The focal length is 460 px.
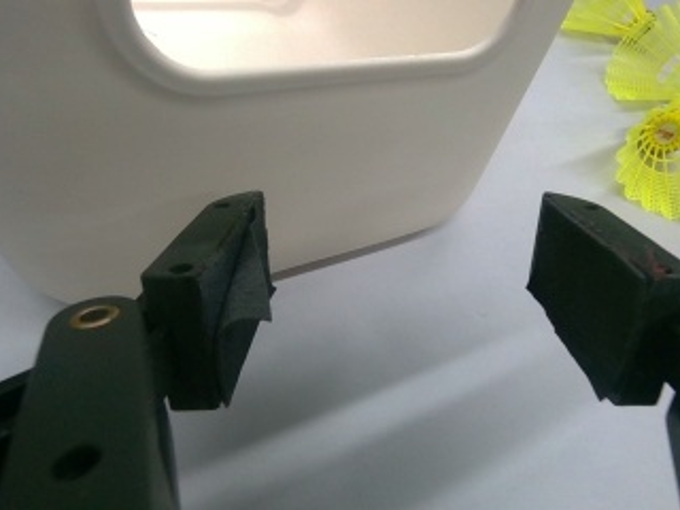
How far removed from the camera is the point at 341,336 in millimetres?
159

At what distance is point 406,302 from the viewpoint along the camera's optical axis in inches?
6.76

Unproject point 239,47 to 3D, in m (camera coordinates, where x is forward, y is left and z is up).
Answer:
(0.260, 0.055, 0.115)

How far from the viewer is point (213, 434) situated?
13.4 cm

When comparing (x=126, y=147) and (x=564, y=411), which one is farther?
(x=564, y=411)

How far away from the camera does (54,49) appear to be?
0.08m

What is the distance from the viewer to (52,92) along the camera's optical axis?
0.279ft

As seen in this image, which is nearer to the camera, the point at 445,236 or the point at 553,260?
the point at 553,260

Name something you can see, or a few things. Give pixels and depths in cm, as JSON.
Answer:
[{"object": "white plastic bin", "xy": [245, 128], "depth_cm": 10.6}]

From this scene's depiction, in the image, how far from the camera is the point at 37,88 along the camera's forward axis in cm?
8.4

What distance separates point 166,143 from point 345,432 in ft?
0.31

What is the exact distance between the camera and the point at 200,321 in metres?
0.08

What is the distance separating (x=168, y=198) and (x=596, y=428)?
5.94 inches

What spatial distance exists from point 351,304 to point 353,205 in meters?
0.04

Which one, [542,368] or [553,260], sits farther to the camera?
[542,368]

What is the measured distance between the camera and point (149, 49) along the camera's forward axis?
83 mm

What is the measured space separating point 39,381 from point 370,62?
0.282 ft

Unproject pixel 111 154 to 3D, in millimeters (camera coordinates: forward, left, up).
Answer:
(99, 47, 21)
